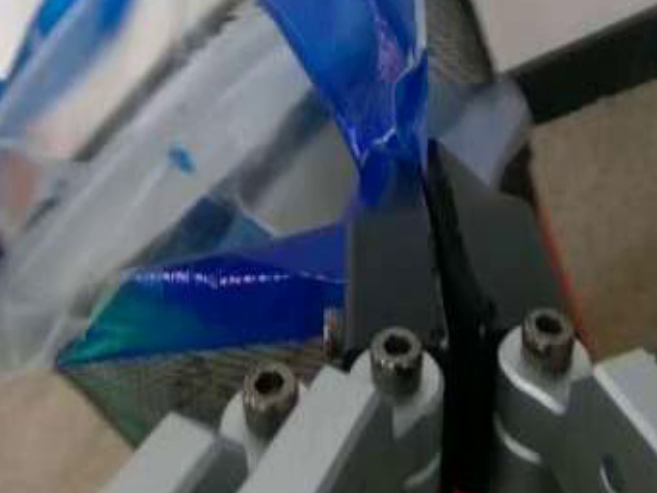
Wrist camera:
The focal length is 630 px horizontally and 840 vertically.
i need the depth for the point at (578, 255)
roughly 469 mm
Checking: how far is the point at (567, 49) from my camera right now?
roughly 543 mm
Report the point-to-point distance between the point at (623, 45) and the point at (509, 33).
roughly 99 mm
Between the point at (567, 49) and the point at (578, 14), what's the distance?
roughly 28 mm
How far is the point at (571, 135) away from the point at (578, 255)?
roughly 119 mm
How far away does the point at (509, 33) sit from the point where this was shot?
roughly 561 mm
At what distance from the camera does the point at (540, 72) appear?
roughly 564 mm
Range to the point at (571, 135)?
roughly 552 mm
